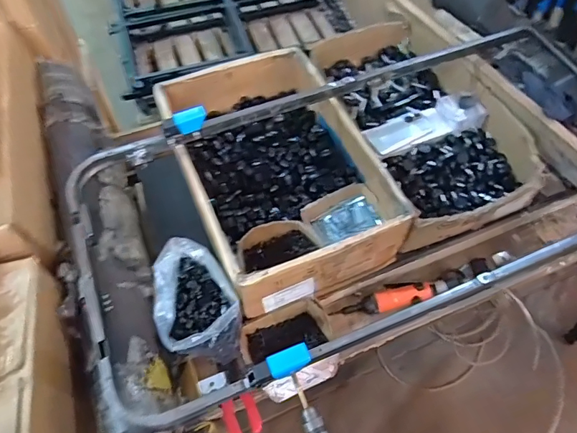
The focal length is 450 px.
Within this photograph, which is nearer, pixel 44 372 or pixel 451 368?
pixel 44 372

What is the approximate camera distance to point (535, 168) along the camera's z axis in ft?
3.128

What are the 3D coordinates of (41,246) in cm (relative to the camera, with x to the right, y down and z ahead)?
(-39.8, 4.9, 74.0)

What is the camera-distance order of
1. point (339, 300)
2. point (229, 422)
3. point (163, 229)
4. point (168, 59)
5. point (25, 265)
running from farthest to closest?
point (168, 59) → point (163, 229) → point (339, 300) → point (229, 422) → point (25, 265)

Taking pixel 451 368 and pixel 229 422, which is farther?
pixel 451 368

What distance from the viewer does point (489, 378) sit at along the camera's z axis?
1.308 meters

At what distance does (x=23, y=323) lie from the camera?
64.4 centimetres

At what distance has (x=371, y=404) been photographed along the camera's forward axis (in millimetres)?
1404

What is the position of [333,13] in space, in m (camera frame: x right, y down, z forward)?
(0.232, -1.036, 2.291)

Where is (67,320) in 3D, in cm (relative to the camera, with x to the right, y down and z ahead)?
(-34.4, 16.1, 71.2)

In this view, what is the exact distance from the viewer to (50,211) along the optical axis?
83.7cm

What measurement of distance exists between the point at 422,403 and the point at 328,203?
2.692 ft

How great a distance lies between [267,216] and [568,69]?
2.412 feet

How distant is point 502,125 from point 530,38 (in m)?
0.220

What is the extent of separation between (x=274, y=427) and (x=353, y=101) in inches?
38.09

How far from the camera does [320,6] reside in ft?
7.546

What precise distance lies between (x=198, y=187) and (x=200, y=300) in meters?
0.208

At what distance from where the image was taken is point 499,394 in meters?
1.279

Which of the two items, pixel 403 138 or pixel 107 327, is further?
pixel 403 138

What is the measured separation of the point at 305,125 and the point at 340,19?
142.1 cm

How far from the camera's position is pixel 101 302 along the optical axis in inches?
26.90

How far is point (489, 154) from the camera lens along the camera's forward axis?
1028 millimetres

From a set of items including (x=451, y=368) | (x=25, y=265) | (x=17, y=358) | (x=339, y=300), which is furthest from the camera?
(x=451, y=368)
